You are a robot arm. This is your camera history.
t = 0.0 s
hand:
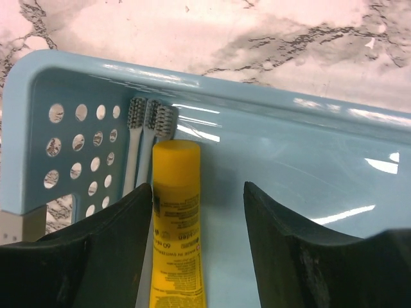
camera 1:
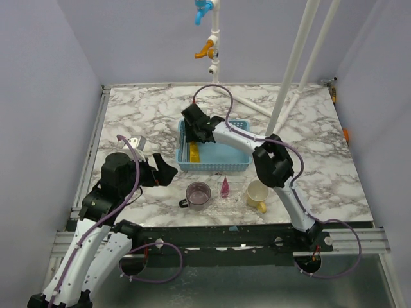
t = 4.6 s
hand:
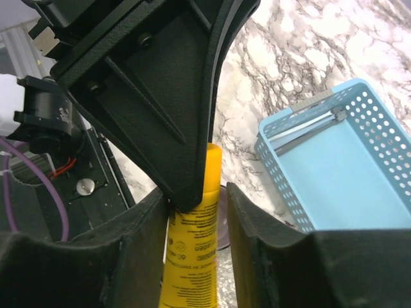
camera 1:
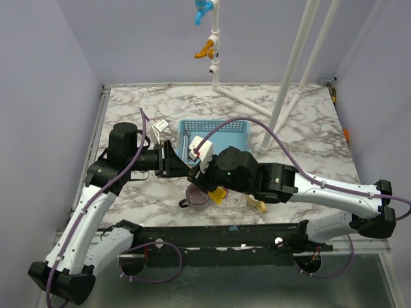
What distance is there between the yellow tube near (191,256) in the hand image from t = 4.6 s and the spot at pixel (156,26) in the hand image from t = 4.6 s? 0.116 m
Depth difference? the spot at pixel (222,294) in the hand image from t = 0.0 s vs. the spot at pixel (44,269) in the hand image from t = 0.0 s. 0.136 m
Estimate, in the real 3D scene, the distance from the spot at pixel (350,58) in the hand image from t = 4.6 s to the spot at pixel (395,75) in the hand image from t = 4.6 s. 0.100 m
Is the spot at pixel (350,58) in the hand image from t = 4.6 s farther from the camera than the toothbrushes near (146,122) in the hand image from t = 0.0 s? Yes
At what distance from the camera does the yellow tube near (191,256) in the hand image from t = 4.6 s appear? 0.140 m
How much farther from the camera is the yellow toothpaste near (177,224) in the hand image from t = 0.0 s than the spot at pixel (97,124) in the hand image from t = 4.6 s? 0.039 m
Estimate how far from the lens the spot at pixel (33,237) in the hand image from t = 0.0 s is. 0.108 m
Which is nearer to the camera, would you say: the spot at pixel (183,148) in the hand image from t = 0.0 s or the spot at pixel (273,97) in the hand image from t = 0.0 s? The spot at pixel (273,97) in the hand image from t = 0.0 s
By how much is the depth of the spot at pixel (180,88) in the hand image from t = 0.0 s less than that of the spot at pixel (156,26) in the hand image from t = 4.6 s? 0.021 m
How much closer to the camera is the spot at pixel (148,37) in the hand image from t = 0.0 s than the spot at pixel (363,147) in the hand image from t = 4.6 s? 0.307 m
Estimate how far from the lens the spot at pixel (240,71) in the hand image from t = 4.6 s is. 0.505 m
